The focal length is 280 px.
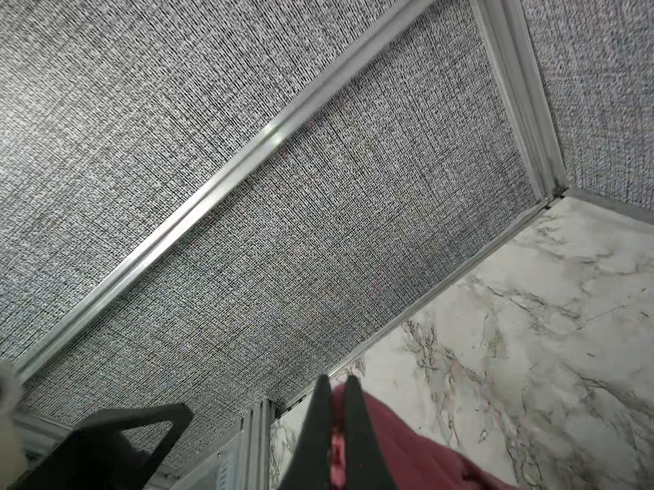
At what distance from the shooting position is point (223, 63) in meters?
0.366

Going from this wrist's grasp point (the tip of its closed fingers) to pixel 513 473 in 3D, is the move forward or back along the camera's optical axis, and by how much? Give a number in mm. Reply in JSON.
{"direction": "forward", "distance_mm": 202}

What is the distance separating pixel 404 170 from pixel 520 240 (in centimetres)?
23.3

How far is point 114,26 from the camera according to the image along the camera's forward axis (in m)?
0.335

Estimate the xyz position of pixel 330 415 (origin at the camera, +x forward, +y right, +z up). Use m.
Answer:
(0.077, 0.001, -0.044)

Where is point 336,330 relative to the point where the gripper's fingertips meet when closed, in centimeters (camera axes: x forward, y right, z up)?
(49.7, 1.7, -12.2)

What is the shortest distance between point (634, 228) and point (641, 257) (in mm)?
48

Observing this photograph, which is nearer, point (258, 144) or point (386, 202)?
point (258, 144)

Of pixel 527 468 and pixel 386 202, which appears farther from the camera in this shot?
pixel 386 202

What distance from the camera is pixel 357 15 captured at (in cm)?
36.5

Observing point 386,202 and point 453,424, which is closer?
point 453,424

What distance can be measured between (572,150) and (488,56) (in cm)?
20.7

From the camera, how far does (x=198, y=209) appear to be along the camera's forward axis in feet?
1.370

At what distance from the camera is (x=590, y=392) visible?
293mm

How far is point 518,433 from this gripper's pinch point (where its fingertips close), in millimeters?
347

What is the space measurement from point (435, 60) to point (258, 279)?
450 mm

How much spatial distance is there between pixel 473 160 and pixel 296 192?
12.71 inches

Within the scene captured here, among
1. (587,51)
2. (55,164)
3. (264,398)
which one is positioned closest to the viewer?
(587,51)

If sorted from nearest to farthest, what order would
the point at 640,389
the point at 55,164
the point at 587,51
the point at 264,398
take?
the point at 640,389, the point at 587,51, the point at 55,164, the point at 264,398

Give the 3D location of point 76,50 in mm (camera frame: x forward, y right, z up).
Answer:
(339, -300, 220)

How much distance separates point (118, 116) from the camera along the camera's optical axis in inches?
14.75

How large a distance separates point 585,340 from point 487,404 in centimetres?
14.0

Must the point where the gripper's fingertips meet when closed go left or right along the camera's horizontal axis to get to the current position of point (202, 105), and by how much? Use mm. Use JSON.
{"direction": "left", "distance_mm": 175}

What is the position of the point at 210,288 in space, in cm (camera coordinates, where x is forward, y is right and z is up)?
(50.5, -20.7, -7.2)

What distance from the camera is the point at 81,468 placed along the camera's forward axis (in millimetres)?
211

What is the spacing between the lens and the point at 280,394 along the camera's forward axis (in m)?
0.640

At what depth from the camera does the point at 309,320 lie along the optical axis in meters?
0.571
